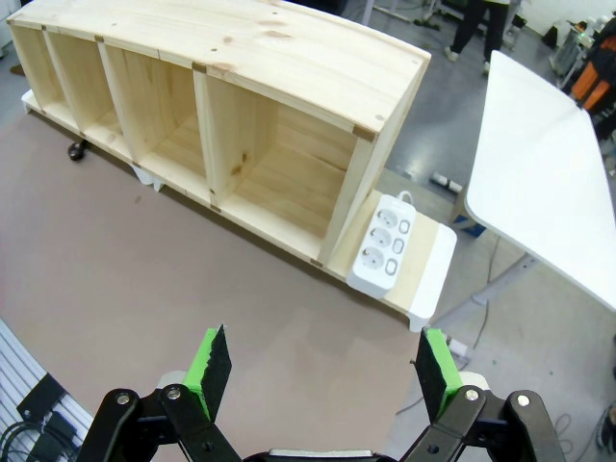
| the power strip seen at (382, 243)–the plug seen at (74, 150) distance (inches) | 27 |
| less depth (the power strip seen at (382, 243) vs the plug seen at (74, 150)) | power strip |
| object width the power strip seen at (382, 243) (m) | 0.07 |
